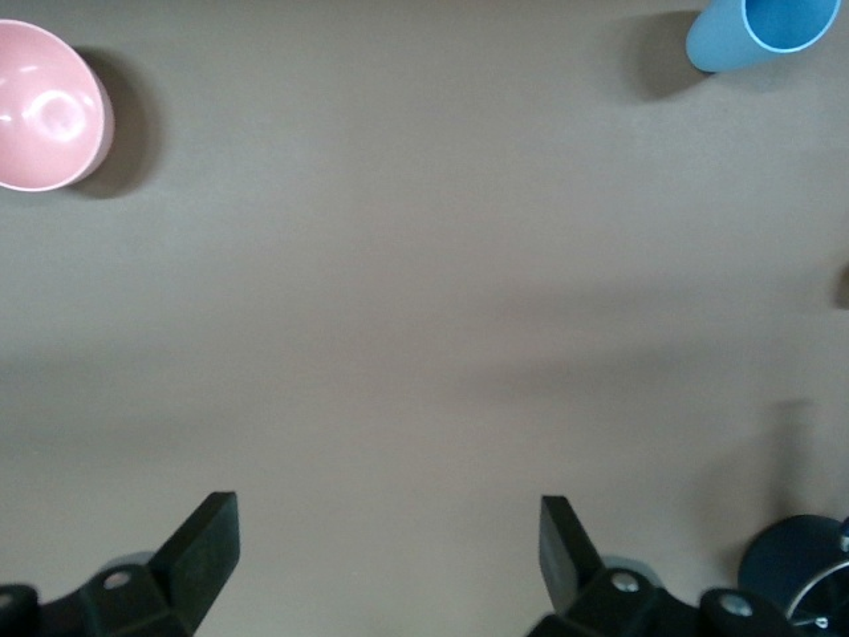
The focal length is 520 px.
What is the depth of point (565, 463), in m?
0.582
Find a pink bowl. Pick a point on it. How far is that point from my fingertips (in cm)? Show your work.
Where the fingertips would meet: at (394, 507), depth ≈ 16.4 cm
Pink bowl: at (57, 125), depth ≈ 47.0 cm
Forward = object depth - fingertip depth = 47.0 - 16.4 = 30.6 cm
Right of the fingertips ≈ -33.1 cm
Down from the fingertips ≈ -24.0 cm
Distance = sqrt(forward^2 + right^2 + down^2) = sqrt(30.6^2 + (-33.1)^2 + (-24.0)^2) = 51.1 cm
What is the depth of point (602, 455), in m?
0.582
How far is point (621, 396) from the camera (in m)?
0.568
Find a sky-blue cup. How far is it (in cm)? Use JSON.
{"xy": [738, 33], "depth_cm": 41.6}
